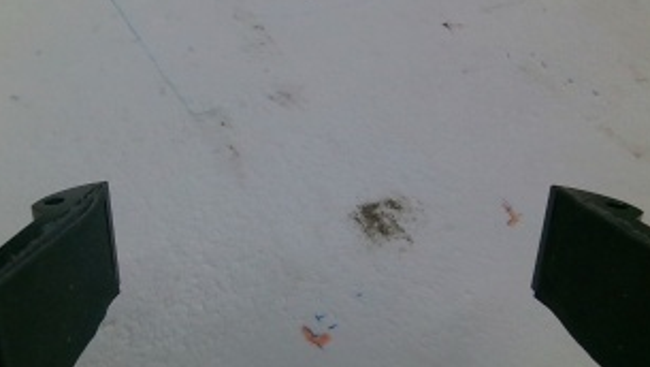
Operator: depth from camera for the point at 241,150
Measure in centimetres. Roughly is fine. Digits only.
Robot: 19
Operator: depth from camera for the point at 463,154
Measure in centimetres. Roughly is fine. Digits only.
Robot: 21
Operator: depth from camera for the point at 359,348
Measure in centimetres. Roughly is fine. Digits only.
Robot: 15
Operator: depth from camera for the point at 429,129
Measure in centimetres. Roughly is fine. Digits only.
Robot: 22
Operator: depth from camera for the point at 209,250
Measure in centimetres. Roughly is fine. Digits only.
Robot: 15
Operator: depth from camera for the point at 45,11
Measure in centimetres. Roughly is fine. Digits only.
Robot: 22
